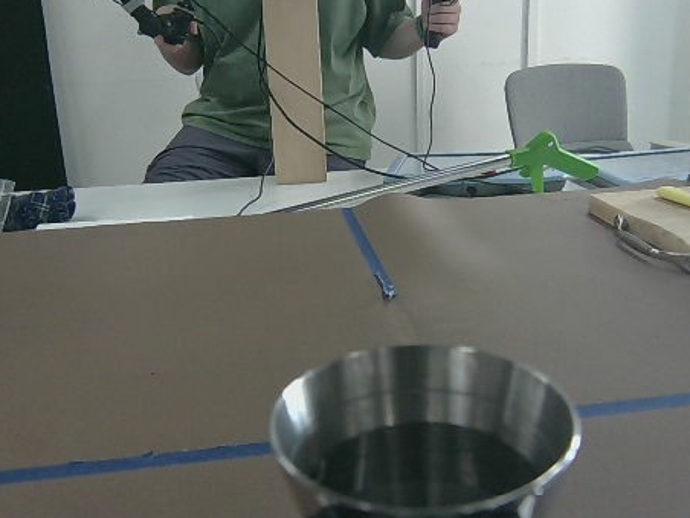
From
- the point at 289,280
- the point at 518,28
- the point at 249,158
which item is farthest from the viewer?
the point at 518,28

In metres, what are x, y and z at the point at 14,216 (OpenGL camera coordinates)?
(-0.473, 0.062, -1.025)

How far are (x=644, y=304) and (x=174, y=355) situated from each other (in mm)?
285

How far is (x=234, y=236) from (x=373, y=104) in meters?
1.130

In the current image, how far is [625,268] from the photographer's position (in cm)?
50.1

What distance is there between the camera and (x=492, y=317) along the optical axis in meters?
0.432

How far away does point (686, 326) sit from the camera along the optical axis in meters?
0.407

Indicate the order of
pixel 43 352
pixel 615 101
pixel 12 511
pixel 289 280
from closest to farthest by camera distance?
pixel 12 511 < pixel 43 352 < pixel 289 280 < pixel 615 101

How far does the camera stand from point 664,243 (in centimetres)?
51.9

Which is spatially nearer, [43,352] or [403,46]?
[43,352]

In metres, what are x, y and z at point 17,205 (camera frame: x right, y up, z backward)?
(-0.476, 0.078, -1.041)

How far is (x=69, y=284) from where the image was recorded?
522 mm

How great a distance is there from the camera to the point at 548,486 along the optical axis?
0.110m

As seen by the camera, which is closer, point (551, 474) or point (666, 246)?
point (551, 474)

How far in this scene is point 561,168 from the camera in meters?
1.028

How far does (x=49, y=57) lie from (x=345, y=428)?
8.132 ft

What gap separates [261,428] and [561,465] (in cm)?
23.3

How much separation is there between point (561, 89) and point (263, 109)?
1073mm

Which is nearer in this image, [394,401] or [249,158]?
[394,401]

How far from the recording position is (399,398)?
13.4 centimetres

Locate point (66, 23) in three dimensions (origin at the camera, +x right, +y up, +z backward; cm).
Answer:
(-90.4, 76.4, -229.4)

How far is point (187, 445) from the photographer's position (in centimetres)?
31.8

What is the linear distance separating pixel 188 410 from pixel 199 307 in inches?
5.14
